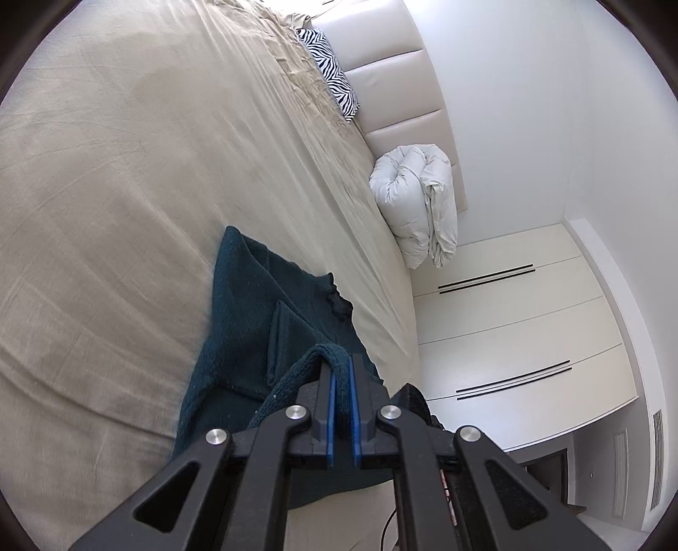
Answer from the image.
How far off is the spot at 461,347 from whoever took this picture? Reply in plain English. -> The camera sees the spot at 461,347 at a depth of 191.3 centimetres.
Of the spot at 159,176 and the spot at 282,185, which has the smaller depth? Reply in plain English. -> In the comparison between the spot at 159,176 and the spot at 282,185, the closer to the camera is the spot at 159,176.
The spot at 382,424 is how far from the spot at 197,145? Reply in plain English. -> From the spot at 197,145 to the spot at 382,424 it is 28.7 centimetres.
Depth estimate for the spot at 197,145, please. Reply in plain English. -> The depth of the spot at 197,145 is 21.1 centimetres.
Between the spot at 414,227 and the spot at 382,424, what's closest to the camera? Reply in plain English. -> Of the spot at 414,227 and the spot at 382,424, the lower depth value goes to the spot at 382,424.
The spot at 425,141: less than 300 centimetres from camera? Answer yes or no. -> Yes
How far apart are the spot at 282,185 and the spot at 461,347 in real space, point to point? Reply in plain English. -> The distance from the spot at 282,185 to the spot at 461,347 is 197.5 centimetres.
